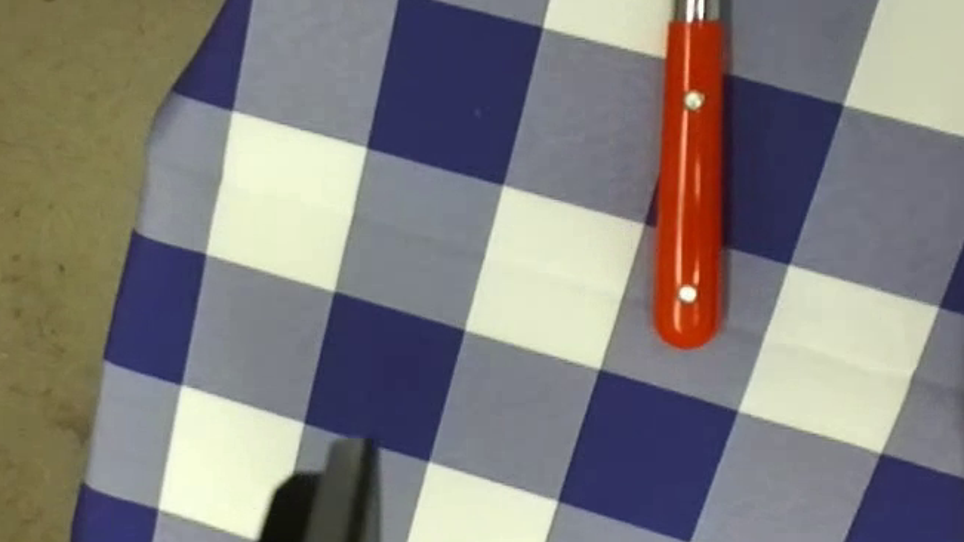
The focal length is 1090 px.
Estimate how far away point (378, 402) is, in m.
0.331
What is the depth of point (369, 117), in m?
0.308
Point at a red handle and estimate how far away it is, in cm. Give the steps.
Pixel: (686, 283)
Edges: (685, 347), (694, 23)
Apparent size = sqrt((694 - 685)^2 + (347 - 23)^2) = 324 px
Physical size: about 8.4 cm
Distance = focal length * physical size / apparent size = 1090 * 8.4 / 324 = 28.3 cm
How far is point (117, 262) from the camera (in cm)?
112.8
